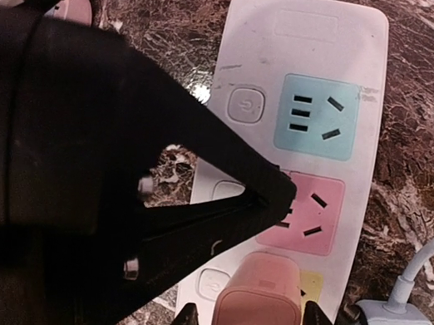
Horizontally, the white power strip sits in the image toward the right.
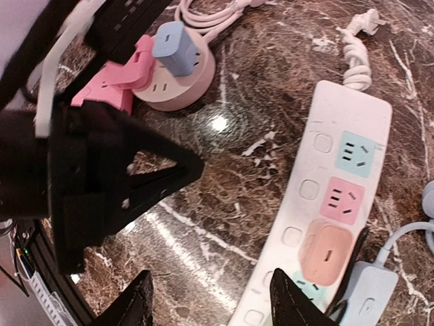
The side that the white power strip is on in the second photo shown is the right.
